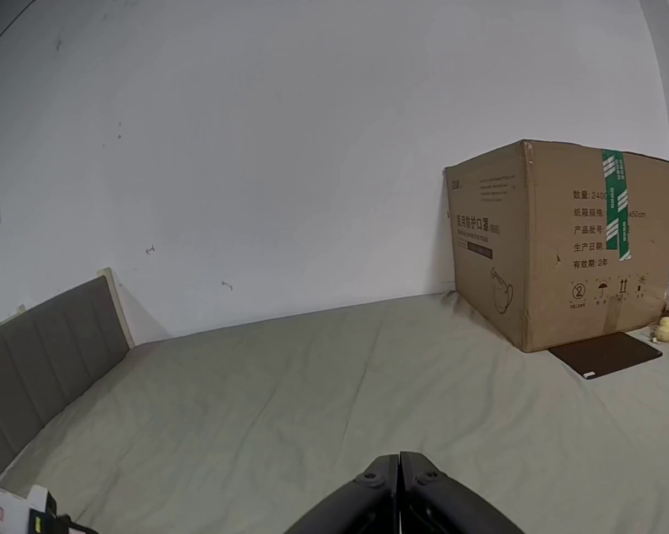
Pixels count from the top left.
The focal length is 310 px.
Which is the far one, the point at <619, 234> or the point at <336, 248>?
the point at <336, 248>

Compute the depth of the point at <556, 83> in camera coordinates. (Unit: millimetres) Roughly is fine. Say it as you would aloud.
one thousand five millimetres

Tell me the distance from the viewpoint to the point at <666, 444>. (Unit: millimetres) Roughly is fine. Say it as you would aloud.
two hundred thirty-one millimetres

